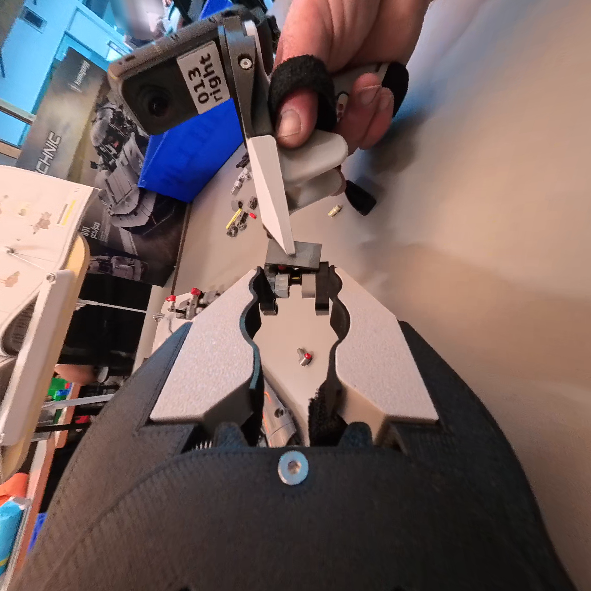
- What's the camera depth reading for the dark plate at (294, 254) in cm? Format: JSON
- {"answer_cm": 14.7}
- the depth at the small assembly at (295, 283) in cm? Format: JSON
- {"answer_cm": 14.9}
- What's the distance to the spot at pixel (246, 415) from the camera position in cm? Format: JSON
- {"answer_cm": 7.6}
- How far is the spot at pixel (229, 66) from where the picture was taken in cm? Format: JSON
- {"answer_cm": 14.9}
- Looking at this photo, is the spot at pixel (167, 383) farther from the camera than the spot at pixel (373, 136)? Format: JSON
- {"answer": false}
- Depth to the spot at pixel (278, 340), please. Answer in cm. Format: JSON
- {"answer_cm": 24.7}
- Estimate the distance from the camera to the spot at pixel (408, 161). Answer in cm. Format: JSON
- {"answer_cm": 18.9}
- Work out how far the dark plate at (294, 254) is from the small assembly at (295, 283). Answer in cm. Format: JSON
- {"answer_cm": 1.7}
